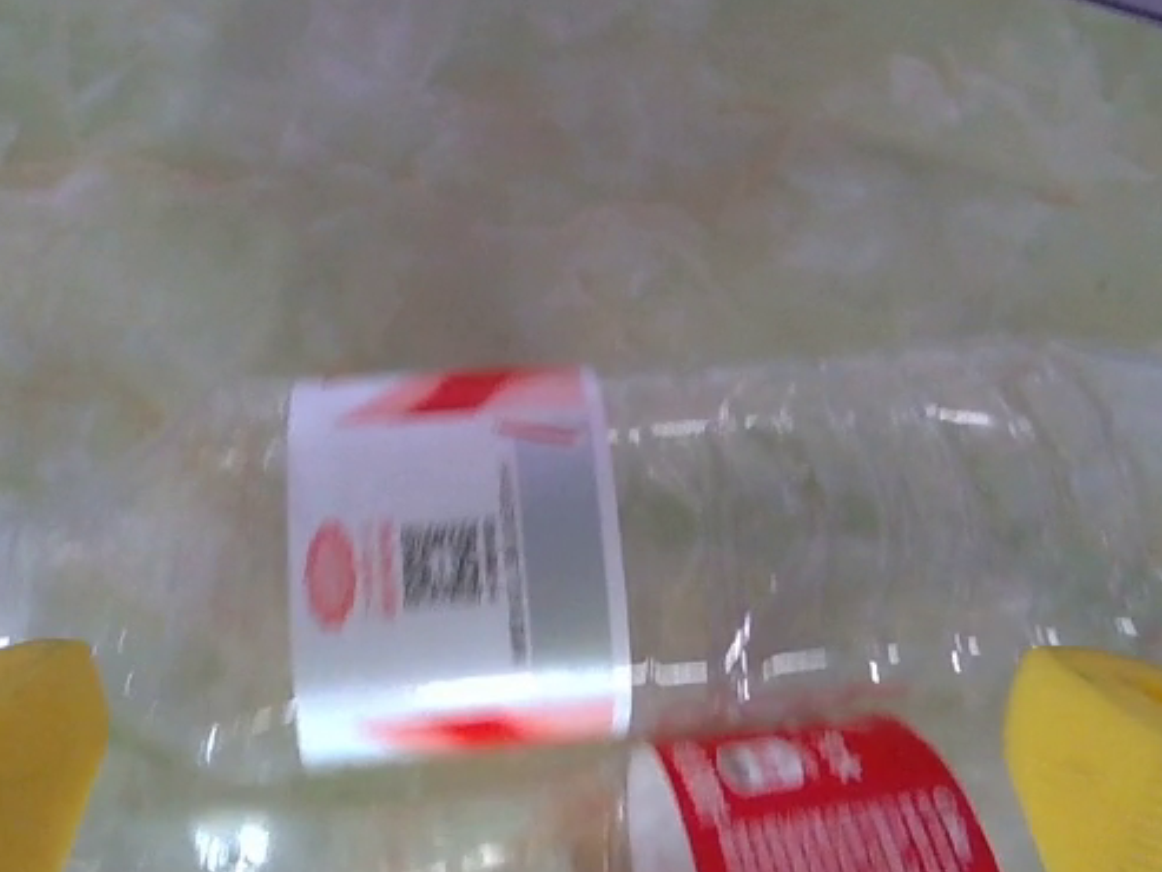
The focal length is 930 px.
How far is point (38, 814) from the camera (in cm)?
8.4
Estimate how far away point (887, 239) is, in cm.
21.7
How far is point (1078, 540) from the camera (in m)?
0.16
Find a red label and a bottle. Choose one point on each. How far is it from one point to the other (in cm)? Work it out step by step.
Red label: pixel (828, 816), depth ~ 14.0 cm
Bottle: pixel (524, 557), depth ~ 13.4 cm
Offset in the image plane ~ 6.2 cm
Depth offset = 14.0 - 13.4 = 0.6 cm
Total distance = sqrt(offset in the image plane**2 + depth offset**2) = sqrt(6.2**2 + 0.6**2) = 6.2 cm
